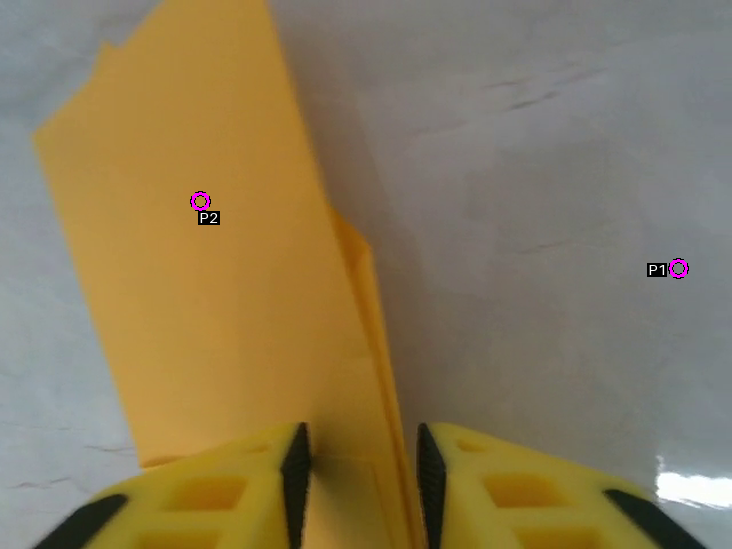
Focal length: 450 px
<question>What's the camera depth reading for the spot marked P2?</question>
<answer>4.3 inches.</answer>
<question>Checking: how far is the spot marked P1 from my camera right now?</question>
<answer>3.1 inches.</answer>
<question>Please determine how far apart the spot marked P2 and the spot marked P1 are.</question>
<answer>4.0 inches.</answer>
